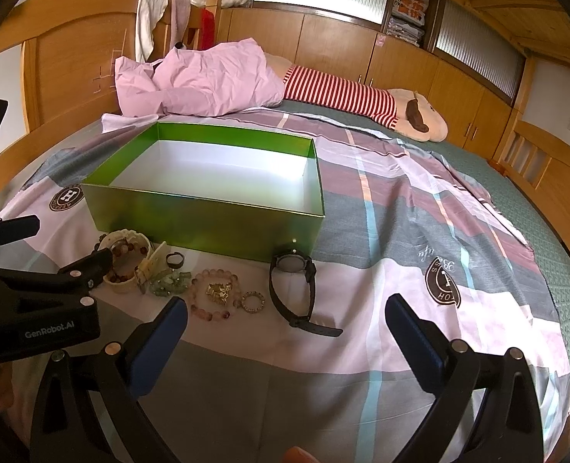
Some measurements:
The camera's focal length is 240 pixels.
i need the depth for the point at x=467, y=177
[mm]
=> Its depth is about 613 millimetres.
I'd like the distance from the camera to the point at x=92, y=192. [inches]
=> I'd estimate 7.7 inches.
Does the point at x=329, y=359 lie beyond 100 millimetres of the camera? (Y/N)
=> Y
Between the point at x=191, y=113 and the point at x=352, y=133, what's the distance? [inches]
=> approx 19.0 inches
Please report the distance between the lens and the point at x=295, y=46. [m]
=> Somewhere near 0.937 metres.
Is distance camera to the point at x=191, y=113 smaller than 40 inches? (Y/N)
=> Y
